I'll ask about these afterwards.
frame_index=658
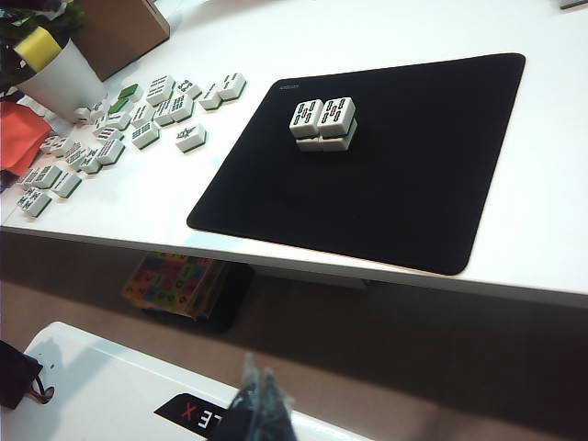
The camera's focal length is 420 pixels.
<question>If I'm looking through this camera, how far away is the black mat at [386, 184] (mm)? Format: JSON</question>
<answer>{"answer_mm": 444}</answer>
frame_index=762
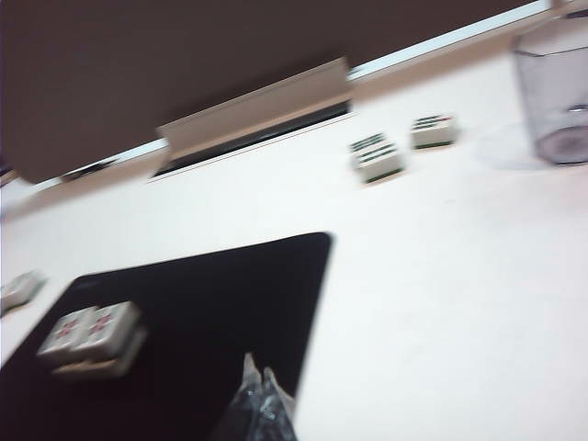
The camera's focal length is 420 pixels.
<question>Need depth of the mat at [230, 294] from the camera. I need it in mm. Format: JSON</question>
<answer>{"answer_mm": 395}</answer>
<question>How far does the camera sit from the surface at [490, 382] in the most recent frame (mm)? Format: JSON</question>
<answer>{"answer_mm": 240}</answer>
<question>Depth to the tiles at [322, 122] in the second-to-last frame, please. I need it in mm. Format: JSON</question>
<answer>{"answer_mm": 484}</answer>
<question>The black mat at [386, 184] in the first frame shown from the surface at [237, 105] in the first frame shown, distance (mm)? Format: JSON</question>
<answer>{"answer_mm": 350}</answer>
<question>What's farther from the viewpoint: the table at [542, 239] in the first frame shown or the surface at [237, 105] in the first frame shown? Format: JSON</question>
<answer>{"answer": "surface at [237, 105] in the first frame shown"}</answer>
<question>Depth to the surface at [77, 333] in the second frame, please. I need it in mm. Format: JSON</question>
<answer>{"answer_mm": 361}</answer>
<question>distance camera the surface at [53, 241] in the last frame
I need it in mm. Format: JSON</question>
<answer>{"answer_mm": 697}</answer>
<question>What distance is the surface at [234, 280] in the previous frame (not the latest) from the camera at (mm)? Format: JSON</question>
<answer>{"answer_mm": 1488}</answer>
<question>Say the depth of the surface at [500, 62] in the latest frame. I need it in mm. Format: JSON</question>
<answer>{"answer_mm": 564}</answer>
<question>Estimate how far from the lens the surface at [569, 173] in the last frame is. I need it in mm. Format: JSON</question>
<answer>{"answer_mm": 348}</answer>
